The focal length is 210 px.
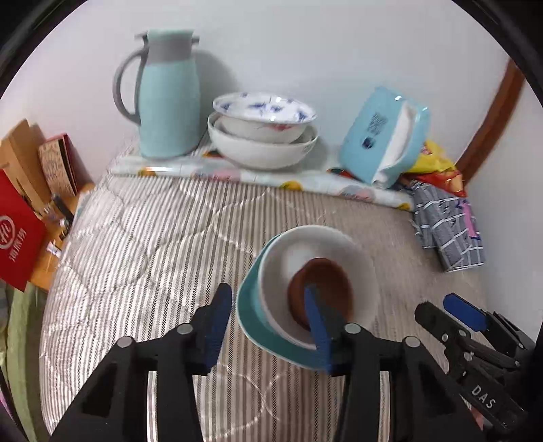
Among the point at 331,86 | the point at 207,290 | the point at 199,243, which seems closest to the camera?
the point at 207,290

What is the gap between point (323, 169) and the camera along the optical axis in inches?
15.47

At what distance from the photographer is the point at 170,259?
0.240 meters

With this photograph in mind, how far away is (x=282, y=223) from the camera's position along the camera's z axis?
0.982 feet

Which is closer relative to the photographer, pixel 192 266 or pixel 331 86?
pixel 192 266

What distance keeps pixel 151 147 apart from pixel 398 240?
18.77 inches

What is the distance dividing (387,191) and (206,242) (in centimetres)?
33.6

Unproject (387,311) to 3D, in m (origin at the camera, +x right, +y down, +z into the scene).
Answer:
(0.168, 0.106, 0.246)

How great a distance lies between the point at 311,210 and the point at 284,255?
0.514ft

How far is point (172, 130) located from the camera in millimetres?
296

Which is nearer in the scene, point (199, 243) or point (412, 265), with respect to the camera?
point (199, 243)

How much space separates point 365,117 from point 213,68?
314 mm

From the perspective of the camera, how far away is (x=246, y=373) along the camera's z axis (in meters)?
0.183

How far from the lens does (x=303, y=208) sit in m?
0.323

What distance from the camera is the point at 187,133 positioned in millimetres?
321

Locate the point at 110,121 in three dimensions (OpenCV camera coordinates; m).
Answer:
(-0.402, -0.291, 0.356)

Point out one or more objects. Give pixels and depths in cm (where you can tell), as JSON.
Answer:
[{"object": "striped quilted cover", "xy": [142, 245], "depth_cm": 24.3}, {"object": "light blue electric kettle", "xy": [171, 107], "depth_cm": 26.3}, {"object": "red carton", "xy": [17, 234]}, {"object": "fruit-print cloth", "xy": [257, 175], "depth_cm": 31.8}, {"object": "folded grey checked cloth", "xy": [447, 231], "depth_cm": 28.3}]

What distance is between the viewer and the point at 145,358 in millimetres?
60
